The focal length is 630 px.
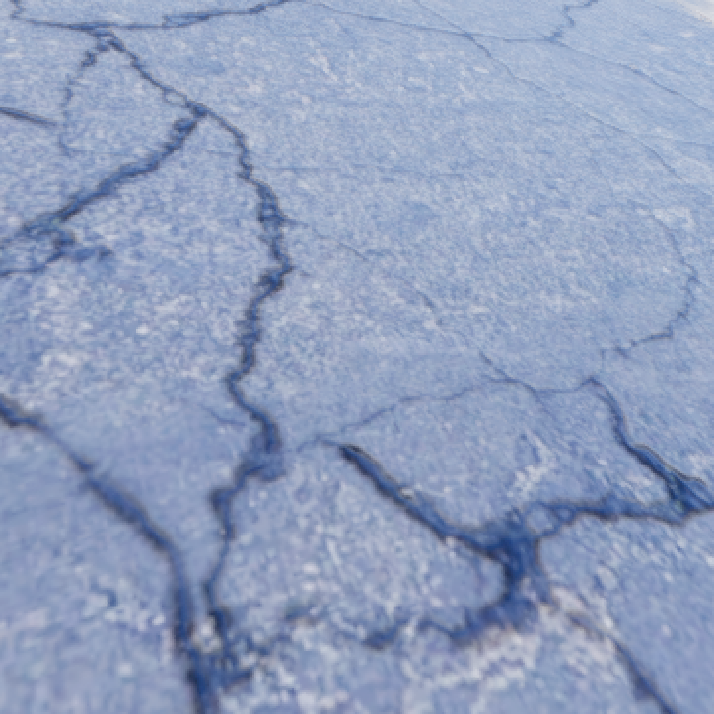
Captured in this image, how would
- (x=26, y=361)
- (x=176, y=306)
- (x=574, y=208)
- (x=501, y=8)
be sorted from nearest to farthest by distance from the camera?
(x=26, y=361) < (x=176, y=306) < (x=574, y=208) < (x=501, y=8)

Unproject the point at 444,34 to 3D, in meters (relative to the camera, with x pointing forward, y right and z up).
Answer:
(2.03, 0.30, 1.08)

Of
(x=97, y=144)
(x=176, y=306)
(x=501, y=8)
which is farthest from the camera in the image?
(x=501, y=8)

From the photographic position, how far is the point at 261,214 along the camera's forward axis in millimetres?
1153

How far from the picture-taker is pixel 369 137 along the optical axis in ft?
4.70

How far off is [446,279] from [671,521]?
54 cm

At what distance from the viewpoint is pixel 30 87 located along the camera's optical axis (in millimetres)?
1297

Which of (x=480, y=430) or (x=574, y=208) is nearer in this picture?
(x=480, y=430)

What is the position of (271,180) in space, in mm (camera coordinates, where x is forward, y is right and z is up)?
(1234, -160, 346)

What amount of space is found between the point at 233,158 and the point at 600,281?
30.2 inches

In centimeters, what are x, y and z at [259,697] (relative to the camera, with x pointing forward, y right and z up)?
(63, -9, -32)

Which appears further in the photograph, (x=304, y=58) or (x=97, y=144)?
(x=304, y=58)

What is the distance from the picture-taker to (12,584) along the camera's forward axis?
670 millimetres

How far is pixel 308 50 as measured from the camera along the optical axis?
1.70 metres

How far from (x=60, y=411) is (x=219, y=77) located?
3.24 ft

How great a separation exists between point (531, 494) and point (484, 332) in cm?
31

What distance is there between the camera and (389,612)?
2.31ft

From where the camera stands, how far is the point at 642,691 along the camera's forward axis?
684 millimetres

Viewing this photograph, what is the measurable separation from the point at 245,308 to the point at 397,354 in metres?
0.24

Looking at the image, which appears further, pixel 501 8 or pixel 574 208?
pixel 501 8

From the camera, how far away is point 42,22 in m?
1.50

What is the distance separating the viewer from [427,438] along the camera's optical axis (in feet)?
2.86

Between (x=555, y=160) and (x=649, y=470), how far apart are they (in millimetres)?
933
